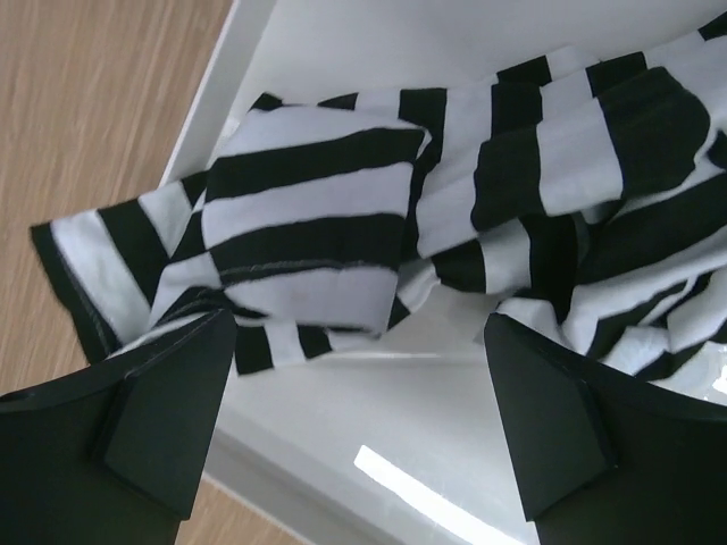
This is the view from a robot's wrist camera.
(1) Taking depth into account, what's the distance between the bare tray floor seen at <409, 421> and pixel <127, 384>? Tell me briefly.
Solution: Close to 15.4 centimetres.
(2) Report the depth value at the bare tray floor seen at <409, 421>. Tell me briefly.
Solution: 21.5 centimetres or so.
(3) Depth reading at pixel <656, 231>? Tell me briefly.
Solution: The camera is 13.1 centimetres from pixel <656, 231>.
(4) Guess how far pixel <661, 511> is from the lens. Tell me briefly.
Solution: Roughly 6.5 centimetres.
